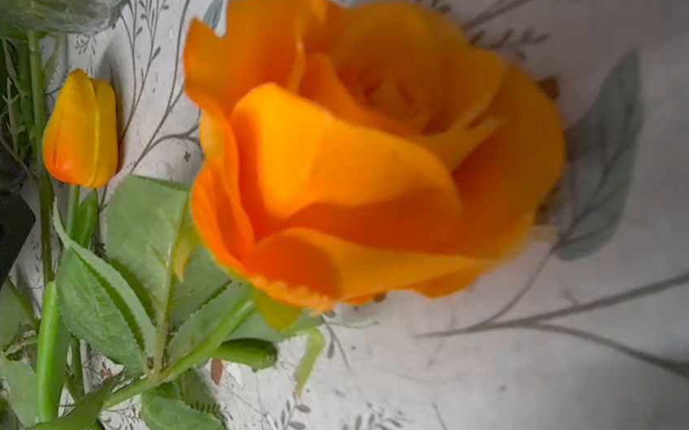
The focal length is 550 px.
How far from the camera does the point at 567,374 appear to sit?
119 millimetres

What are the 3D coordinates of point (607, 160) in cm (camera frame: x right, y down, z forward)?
(4.4, -0.8, 11.6)

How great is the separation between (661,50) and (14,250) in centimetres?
23.9

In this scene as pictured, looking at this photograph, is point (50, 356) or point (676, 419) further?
point (50, 356)

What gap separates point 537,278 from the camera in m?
0.123

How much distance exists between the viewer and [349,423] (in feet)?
0.508

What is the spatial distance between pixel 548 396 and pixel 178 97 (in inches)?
6.03

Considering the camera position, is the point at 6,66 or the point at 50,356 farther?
the point at 6,66

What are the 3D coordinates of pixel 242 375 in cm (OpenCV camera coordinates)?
(-3.6, 5.2, 18.5)

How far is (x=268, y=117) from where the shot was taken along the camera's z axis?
96 mm

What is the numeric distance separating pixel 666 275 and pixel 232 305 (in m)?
0.105

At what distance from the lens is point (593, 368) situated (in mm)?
116

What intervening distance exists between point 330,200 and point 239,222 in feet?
0.054

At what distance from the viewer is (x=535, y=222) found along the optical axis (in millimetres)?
123

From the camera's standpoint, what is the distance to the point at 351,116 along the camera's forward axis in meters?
0.099

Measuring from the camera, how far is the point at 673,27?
0.363 ft

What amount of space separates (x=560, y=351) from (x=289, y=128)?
68mm

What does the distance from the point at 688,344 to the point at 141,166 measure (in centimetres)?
19.0

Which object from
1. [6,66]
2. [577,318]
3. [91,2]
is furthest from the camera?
[6,66]

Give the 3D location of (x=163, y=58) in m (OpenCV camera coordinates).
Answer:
(-0.071, -0.056, 0.213)

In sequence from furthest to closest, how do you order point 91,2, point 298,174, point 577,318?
point 91,2, point 577,318, point 298,174

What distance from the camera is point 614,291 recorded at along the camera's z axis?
114 mm
